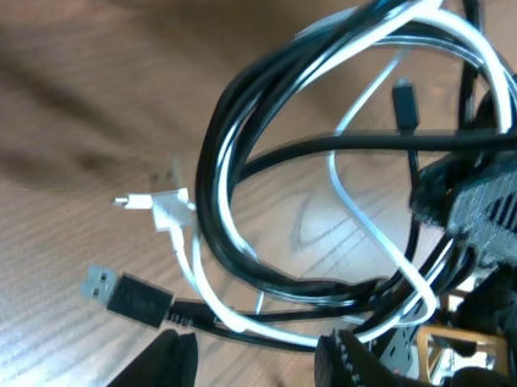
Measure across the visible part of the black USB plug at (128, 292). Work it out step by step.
Real size ≈ 1.4 cm
Edge pixels: (120, 314), (134, 277)
Size in pixels = √((134 - 120)² + (314 - 277)²) = 40 px
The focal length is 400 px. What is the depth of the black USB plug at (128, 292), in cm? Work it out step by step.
Distance from the camera = focal length · real size / size in pixels = 400 · 1.4 / 40 = 14.0 cm
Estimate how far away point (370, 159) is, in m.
0.49
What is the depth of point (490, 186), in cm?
12.3
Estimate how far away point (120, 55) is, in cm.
24.4
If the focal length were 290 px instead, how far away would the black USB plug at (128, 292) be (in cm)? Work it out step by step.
Distance from the camera = focal length · real size / size in pixels = 290 · 1.4 / 40 = 10.2 cm
